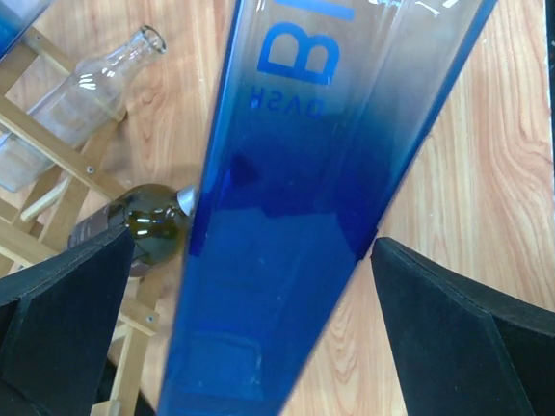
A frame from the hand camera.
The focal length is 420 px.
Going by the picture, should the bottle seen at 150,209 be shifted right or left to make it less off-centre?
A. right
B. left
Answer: A. right
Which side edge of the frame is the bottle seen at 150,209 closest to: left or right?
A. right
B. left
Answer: B. left
